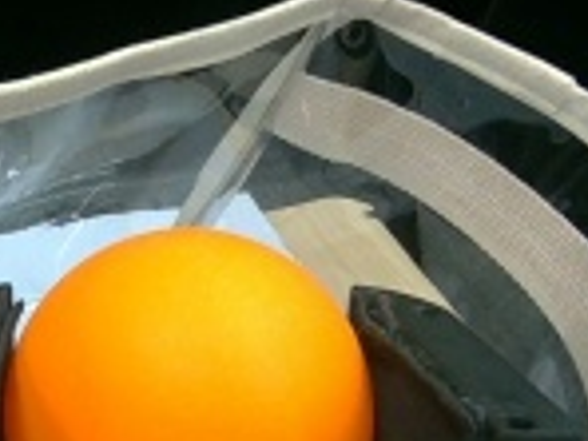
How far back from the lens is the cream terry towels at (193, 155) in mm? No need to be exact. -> No cream terry towels in view
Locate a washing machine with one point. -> Washing machine not found
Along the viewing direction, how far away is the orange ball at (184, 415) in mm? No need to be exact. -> 80 millimetres
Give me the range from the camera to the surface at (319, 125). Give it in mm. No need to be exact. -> 294 millimetres
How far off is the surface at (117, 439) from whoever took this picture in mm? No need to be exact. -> 79 millimetres
